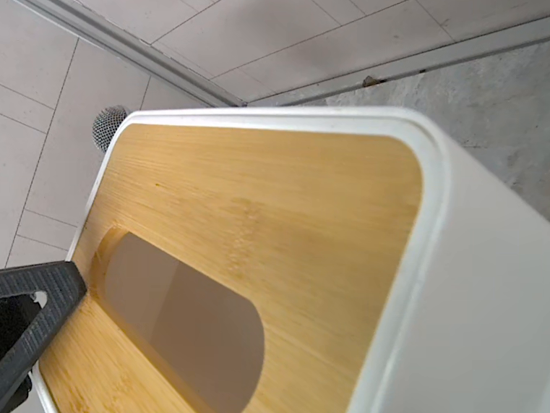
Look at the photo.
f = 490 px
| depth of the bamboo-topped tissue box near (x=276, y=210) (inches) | 5.0 |
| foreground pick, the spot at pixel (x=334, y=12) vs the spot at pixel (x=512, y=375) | spot at pixel (x=512, y=375) |
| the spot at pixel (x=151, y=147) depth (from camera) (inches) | 7.7 |
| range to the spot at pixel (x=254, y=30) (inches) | 26.6 |
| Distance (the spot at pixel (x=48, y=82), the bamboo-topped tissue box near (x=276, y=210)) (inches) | 27.4 |
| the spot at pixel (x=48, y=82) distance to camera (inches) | 27.5 |
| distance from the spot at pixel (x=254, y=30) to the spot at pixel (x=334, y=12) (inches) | 4.9 |
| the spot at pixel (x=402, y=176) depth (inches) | 3.9 |
